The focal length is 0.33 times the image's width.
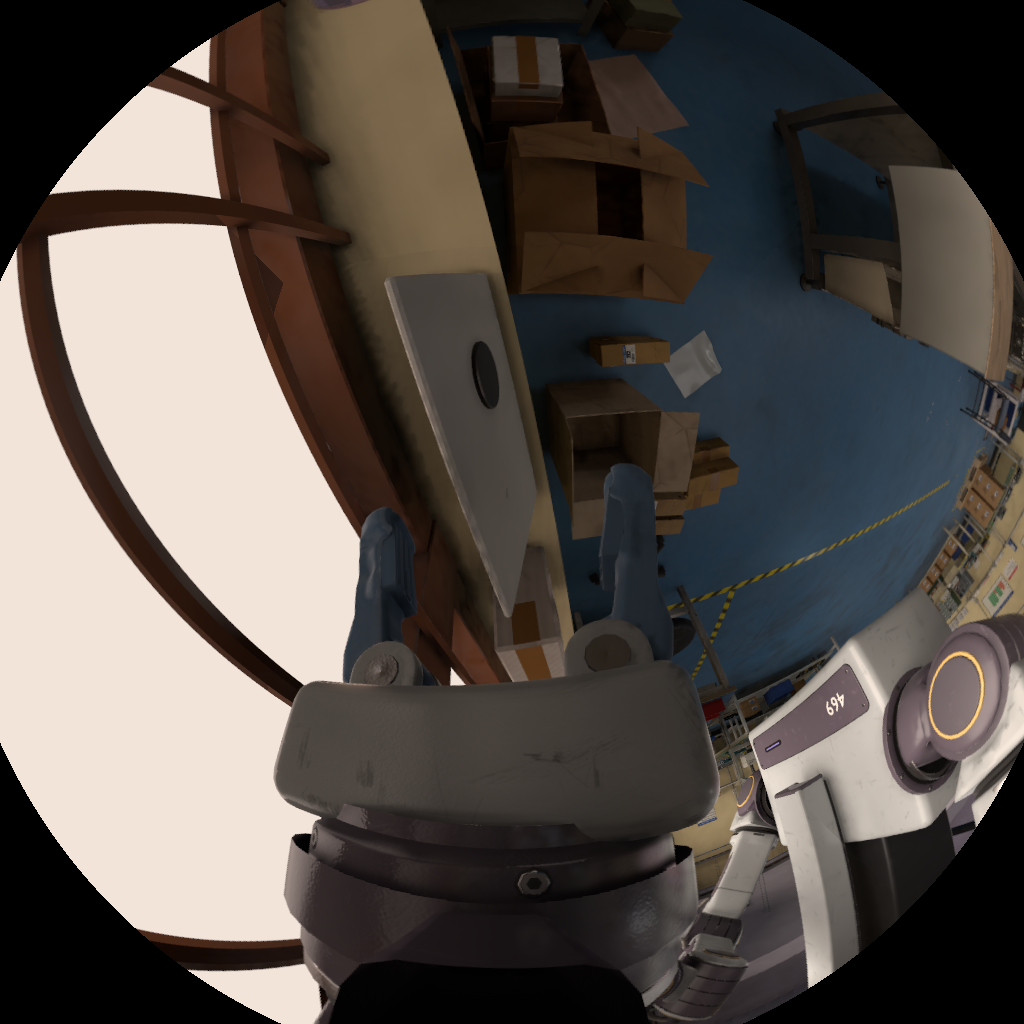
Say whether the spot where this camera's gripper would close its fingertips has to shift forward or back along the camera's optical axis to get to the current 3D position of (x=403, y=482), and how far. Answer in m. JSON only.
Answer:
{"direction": "forward", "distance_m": 0.114}

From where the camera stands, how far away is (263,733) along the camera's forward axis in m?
0.10

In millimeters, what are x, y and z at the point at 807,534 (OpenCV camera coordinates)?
(2200, 167, 1841)

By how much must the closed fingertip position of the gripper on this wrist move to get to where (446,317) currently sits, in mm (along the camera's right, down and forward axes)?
(-23, -78, -3)

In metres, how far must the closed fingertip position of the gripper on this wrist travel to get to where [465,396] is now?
0.05

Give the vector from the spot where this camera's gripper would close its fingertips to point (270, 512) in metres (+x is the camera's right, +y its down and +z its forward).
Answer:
(-0.127, 0.001, 0.027)

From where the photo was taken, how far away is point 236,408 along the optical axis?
13.0 centimetres

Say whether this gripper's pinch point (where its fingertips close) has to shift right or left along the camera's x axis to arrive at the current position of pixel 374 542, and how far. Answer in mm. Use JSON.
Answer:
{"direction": "left", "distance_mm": 44}

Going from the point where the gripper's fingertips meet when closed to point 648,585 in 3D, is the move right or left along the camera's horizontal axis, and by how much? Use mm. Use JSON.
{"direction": "right", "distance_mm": 35}

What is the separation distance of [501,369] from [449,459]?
0.10m

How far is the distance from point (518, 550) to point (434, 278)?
154 millimetres

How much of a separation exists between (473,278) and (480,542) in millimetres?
139

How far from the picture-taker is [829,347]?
1043 millimetres

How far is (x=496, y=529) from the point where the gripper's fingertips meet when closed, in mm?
45

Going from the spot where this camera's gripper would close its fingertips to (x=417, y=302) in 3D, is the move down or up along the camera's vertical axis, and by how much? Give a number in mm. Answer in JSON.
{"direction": "up", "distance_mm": 70}

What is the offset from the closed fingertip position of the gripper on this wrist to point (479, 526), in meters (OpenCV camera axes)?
(-0.011, 0.007, 0.022)

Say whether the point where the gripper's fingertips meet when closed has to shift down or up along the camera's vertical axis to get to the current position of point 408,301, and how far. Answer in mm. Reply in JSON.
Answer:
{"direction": "up", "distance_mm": 67}

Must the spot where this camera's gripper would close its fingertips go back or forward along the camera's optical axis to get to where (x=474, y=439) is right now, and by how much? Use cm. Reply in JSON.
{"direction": "forward", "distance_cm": 2.2}

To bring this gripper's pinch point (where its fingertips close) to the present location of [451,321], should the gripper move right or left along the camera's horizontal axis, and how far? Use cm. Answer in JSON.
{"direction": "left", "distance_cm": 2.2}

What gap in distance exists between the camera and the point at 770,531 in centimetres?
177.1
